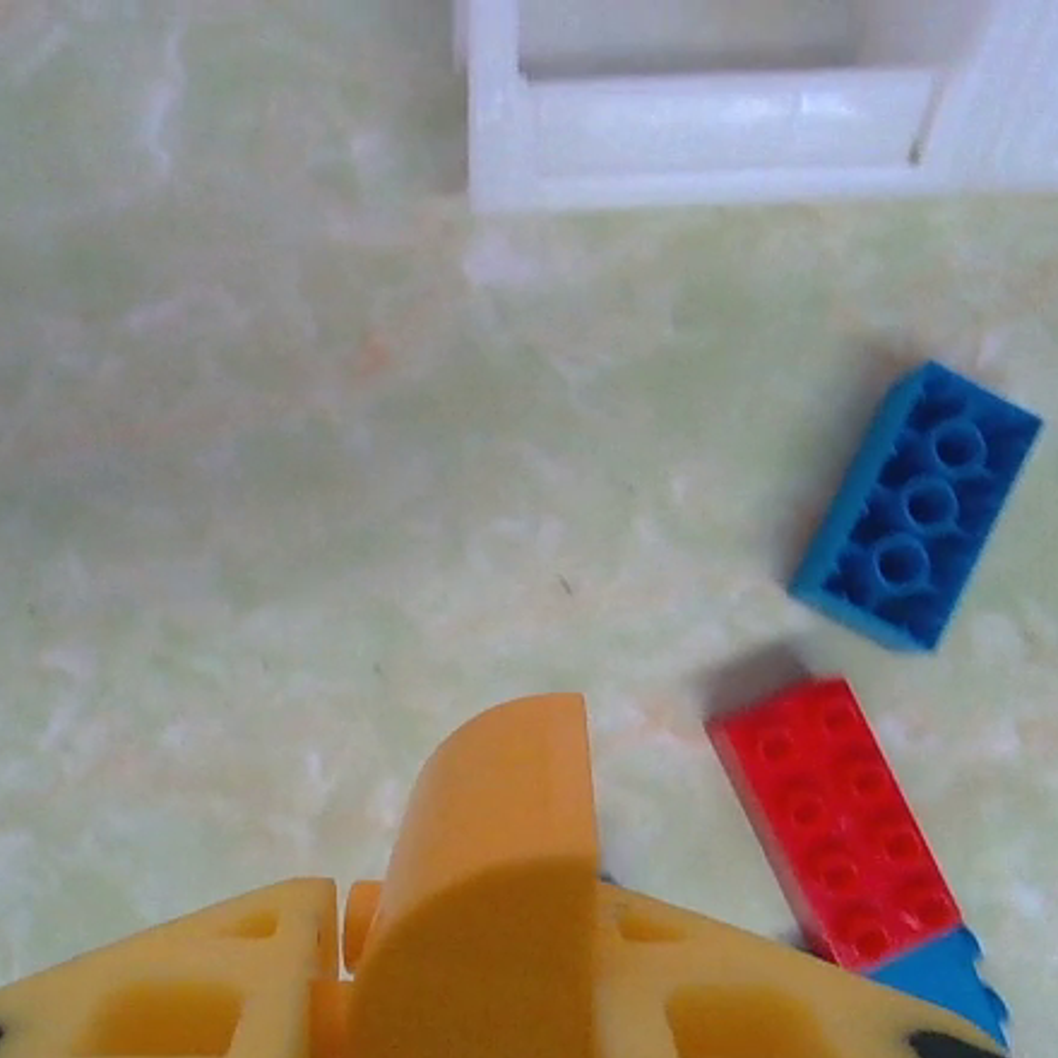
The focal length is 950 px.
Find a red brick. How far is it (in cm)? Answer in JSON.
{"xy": [840, 818], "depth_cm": 22.1}
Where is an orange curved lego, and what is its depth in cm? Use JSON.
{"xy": [482, 878], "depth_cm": 6.9}
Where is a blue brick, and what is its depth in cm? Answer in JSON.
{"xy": [914, 506], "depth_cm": 23.0}
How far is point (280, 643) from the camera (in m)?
0.242
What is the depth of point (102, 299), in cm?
24.9
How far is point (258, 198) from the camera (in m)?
0.252
